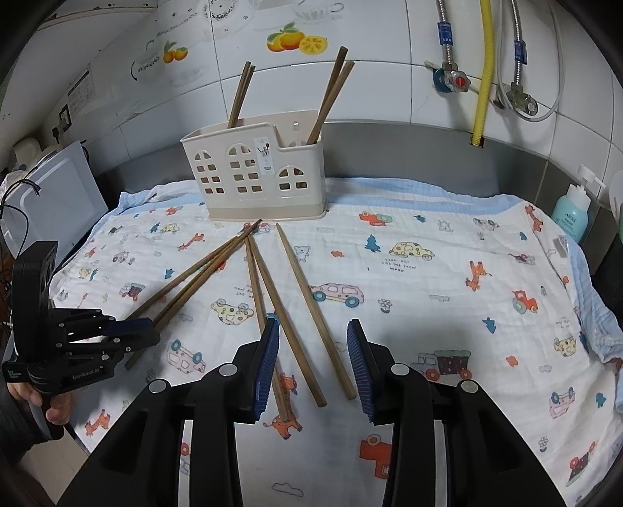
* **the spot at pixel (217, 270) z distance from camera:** 28 cm.
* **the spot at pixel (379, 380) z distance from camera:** 7 cm.
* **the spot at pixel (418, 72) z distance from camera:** 26 cm.
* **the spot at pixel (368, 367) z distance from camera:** 8 cm.
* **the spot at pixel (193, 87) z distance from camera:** 33 cm.
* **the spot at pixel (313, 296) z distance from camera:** 24 cm.
